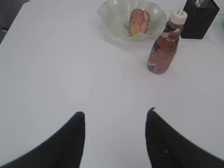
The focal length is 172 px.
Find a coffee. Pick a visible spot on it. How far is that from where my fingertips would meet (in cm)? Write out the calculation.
Where the fingertips would meet: pixel (115, 123), depth: about 12.0 cm
Coffee: pixel (164, 46), depth: about 39.2 cm
Forward = object depth - fingertip depth = 39.2 - 12.0 = 27.2 cm
Right of the fingertips: about 11.8 cm
Down from the fingertips: about -10.3 cm
Straight-line distance = sqrt(forward^2 + right^2 + down^2) = sqrt(27.2^2 + 11.8^2 + (-10.3)^2) = 31.4 cm
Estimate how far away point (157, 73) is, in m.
0.460
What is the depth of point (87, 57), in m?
0.474
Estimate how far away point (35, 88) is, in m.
0.400
